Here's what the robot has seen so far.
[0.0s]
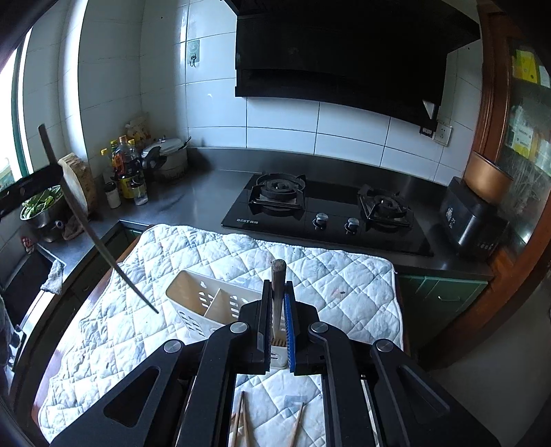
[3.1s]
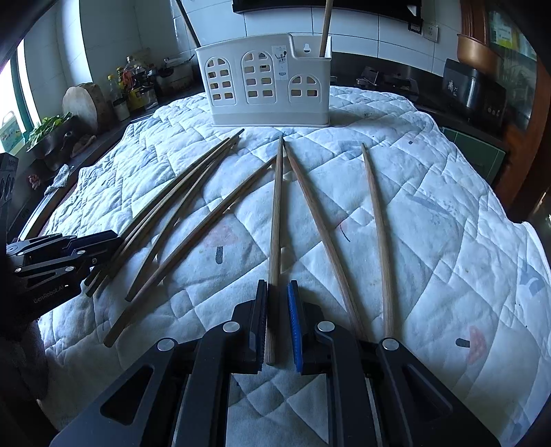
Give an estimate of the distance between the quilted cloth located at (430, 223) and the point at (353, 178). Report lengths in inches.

3.4

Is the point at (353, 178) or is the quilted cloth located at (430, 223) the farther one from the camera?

point at (353, 178)

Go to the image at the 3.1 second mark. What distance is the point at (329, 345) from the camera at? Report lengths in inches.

2.7

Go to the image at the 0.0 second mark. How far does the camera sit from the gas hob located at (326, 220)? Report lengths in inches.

27.0

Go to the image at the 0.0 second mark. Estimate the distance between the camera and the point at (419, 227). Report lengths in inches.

28.2

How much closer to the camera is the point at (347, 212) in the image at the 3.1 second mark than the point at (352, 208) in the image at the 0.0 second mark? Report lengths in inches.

24.7

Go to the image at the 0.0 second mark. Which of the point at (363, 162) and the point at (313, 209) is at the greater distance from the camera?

point at (363, 162)

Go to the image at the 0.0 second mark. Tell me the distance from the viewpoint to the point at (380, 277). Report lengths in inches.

19.3

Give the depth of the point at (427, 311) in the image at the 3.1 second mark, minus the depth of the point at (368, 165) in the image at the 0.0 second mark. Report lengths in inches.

-30.9

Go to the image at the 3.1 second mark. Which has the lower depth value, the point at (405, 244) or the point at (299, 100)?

point at (405, 244)

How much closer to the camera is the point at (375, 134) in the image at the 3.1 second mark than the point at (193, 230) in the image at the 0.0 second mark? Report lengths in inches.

13.7

